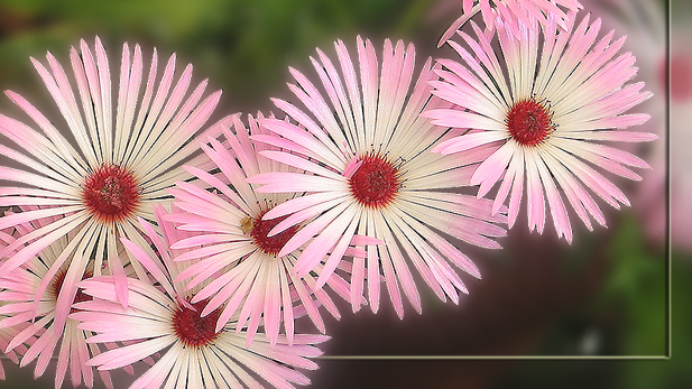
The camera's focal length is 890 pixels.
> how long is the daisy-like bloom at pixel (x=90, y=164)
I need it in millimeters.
40 mm
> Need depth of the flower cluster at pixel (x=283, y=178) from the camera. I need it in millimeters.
117 mm
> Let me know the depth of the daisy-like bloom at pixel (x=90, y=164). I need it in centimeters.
13.1 cm
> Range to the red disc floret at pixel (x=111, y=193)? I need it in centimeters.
12.8 cm
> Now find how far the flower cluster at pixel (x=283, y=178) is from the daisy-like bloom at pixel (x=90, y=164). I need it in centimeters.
3.2 cm
